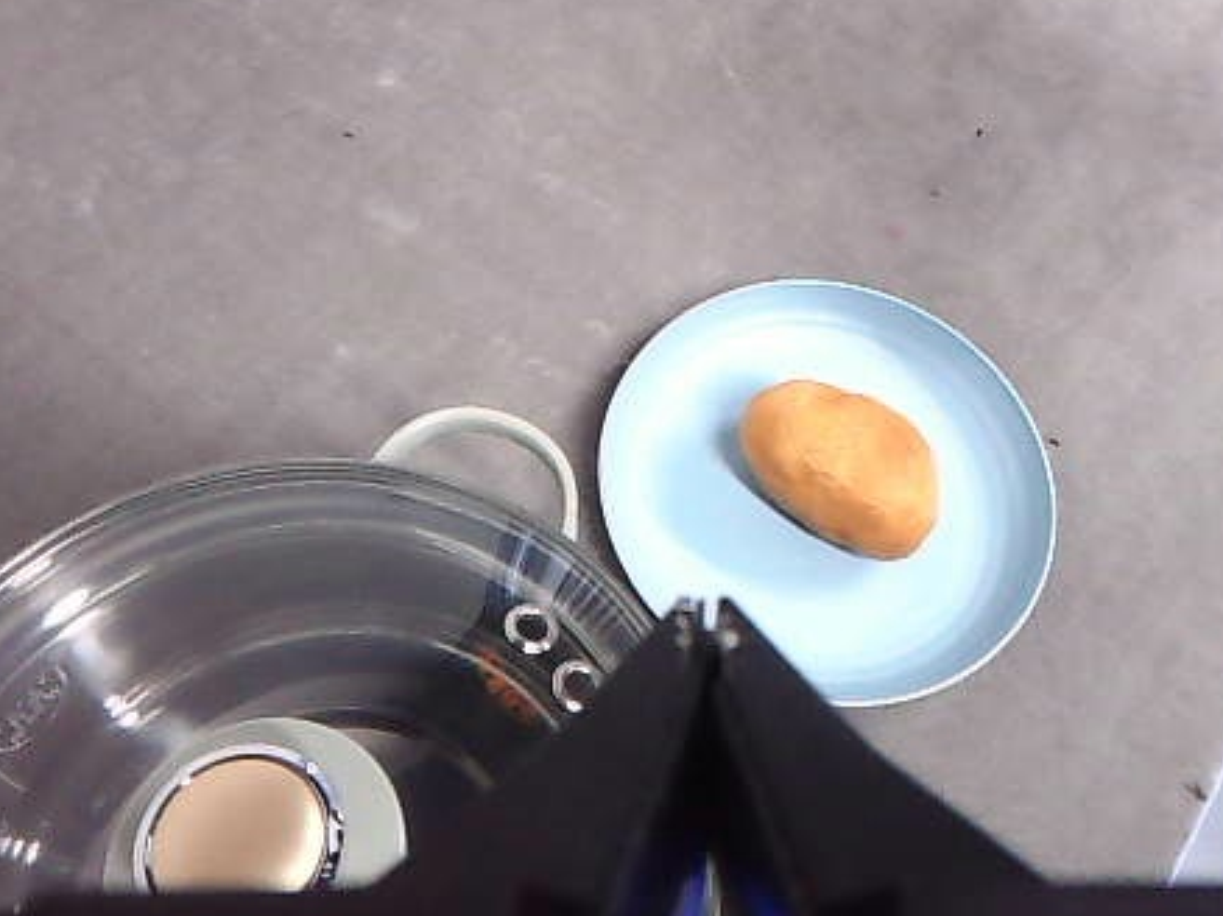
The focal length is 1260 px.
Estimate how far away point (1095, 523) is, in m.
0.576
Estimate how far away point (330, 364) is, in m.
0.569
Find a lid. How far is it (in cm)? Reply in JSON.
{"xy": [43, 693], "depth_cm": 37.0}
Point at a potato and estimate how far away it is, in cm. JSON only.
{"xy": [839, 467], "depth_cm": 51.1}
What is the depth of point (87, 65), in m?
0.629
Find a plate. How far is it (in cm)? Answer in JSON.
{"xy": [688, 467], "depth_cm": 56.1}
